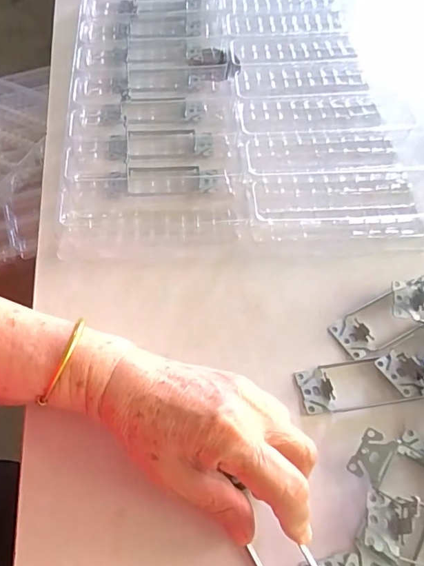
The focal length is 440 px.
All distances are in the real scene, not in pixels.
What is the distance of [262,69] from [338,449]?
0.408 m

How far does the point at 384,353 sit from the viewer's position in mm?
354

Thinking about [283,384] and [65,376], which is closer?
[65,376]

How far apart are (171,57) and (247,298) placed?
0.321 m

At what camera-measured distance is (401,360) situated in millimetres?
348

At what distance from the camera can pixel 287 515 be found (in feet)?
0.778

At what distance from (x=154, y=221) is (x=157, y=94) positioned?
0.567 ft

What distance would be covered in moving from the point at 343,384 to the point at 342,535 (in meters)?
0.102

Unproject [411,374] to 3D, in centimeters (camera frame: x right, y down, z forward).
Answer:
(14.5, 6.9, 34.4)

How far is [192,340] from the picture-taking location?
356 mm

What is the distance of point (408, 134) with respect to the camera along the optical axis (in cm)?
45.5

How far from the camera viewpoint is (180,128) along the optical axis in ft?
1.563

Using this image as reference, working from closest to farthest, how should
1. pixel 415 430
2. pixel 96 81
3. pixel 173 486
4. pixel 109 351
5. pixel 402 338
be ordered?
pixel 173 486
pixel 109 351
pixel 415 430
pixel 402 338
pixel 96 81

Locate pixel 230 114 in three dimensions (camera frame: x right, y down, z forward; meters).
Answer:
(0.017, -0.177, 0.484)

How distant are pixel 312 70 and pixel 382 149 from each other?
0.129m

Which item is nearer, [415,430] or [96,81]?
[415,430]

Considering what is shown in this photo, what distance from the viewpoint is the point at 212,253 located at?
1.292ft

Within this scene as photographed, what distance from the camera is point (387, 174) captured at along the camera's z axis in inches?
17.59

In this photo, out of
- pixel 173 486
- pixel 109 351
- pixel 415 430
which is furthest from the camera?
pixel 415 430

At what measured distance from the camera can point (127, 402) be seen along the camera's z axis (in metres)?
0.258

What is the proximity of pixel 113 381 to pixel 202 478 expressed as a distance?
0.079 metres

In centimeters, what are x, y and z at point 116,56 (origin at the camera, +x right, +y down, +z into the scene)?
(-11.5, -26.5, 52.7)

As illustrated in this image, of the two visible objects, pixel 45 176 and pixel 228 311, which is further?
pixel 45 176
